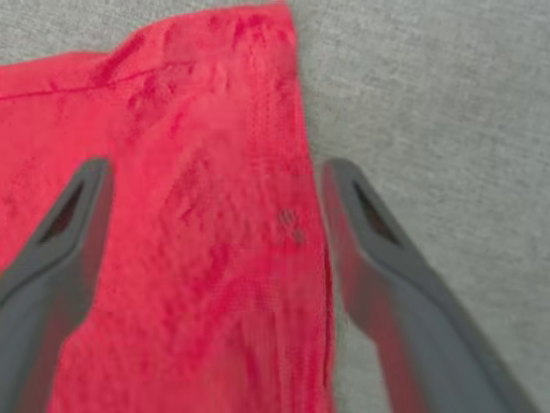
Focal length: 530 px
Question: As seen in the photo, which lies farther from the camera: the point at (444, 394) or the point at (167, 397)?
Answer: Comparing the point at (444, 394) with the point at (167, 397), the object at greater depth is the point at (167, 397).

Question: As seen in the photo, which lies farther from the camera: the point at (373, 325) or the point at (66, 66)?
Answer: Comparing the point at (373, 325) with the point at (66, 66), the object at greater depth is the point at (66, 66).

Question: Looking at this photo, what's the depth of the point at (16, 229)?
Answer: In this image, the depth of the point at (16, 229) is roughly 17.7 cm.

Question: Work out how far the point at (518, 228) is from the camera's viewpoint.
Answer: The distance from the camera to the point at (518, 228) is 18.9 cm.

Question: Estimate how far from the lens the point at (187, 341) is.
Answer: From the viewpoint of this photo, the point at (187, 341) is 18.4 cm away.

